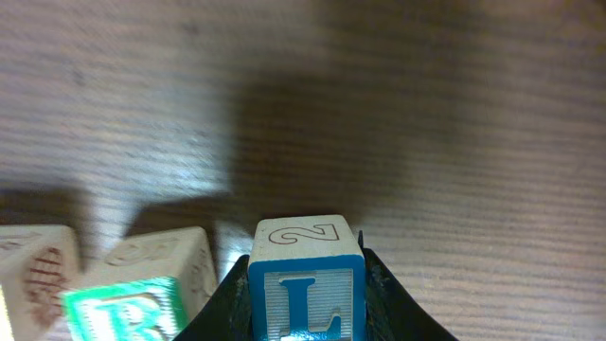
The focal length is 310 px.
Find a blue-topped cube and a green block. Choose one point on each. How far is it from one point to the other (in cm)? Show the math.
Blue-topped cube: pixel (306, 264), depth ≈ 7.4 cm
Green block: pixel (123, 312), depth ≈ 7.8 cm
Gap across the image ≈ 4.9 cm
Depth gap = 7.8 - 7.4 = 0.4 cm
Distance = √(gap across the image² + depth gap²) = √(4.9² + 0.4²) = 4.9 cm
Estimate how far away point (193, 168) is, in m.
0.10
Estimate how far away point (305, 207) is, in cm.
10.9
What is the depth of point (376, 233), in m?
0.11
